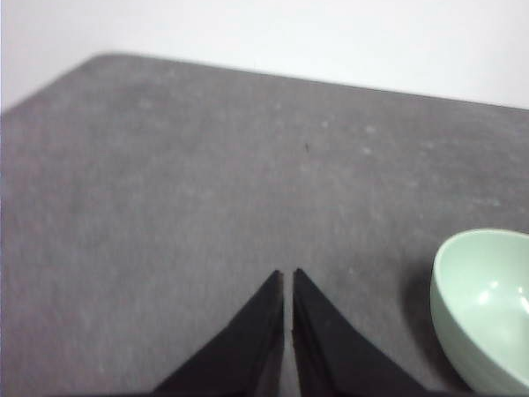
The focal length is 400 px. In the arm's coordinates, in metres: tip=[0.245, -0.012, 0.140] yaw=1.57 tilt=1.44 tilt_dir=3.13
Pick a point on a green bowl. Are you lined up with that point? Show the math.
Green bowl: at (498, 280)
Spot straight below the gripper: below the image
Error right in the image ≈ 0.162 m
Error up in the image ≈ 0.128 m
Image right, in the arm's axes = (cos(yaw), sin(yaw)) = (cos(1.57), sin(1.57)) = (0.001, 1.000)
Image up, in the arm's axes = (-sin(yaw), cos(yaw)) = (-1.000, 0.001)
Move = error right × image right + error up × image up = 0.162 × (0.001, 1.000) + 0.128 × (-1.000, 0.001) = (-0.128, 0.162) m
Goal = tip + move = (0.245, -0.012) + (-0.128, 0.162) = (0.117, 0.150) m
Distance to move = √((-0.128)² + 0.162²) = 0.206 m
Lined up (within 0.02 m)? 0.206 ≥ 0.02, so no
